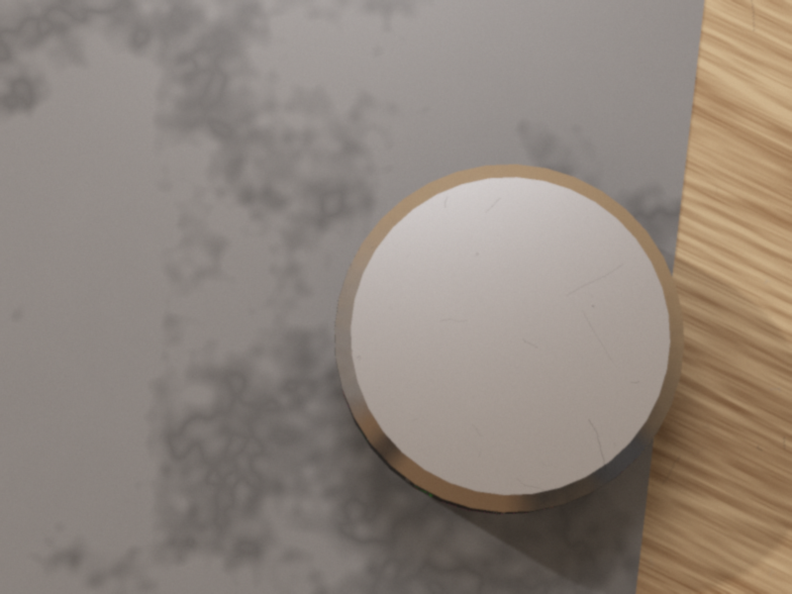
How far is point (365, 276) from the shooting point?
0.486 m

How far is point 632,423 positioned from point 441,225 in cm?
6.6

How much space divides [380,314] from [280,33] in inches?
3.54

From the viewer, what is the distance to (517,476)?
1.577ft

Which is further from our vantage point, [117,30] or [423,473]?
[117,30]

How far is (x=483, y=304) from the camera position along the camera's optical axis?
486 millimetres

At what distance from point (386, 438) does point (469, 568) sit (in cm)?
5.1

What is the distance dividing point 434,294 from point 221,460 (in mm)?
75

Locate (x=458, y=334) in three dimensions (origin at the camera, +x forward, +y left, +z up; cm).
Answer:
(48.5, -1.5, -0.9)

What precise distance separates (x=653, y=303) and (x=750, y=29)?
0.297 feet

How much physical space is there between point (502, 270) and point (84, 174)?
0.116 metres

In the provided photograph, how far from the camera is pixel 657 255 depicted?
0.490 m

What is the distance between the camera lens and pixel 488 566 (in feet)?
1.682

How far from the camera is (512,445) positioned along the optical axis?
482 millimetres

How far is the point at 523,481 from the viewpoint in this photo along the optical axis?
481 mm

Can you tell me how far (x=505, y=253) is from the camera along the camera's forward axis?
48.7cm

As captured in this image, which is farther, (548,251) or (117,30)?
(117,30)

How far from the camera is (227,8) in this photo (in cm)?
53.0

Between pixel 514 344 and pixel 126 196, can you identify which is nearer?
pixel 514 344

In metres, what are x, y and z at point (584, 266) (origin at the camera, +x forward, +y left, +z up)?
(0.487, -0.046, 0.007)

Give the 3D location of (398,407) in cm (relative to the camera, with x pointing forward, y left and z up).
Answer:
(48.3, -0.1, -2.6)
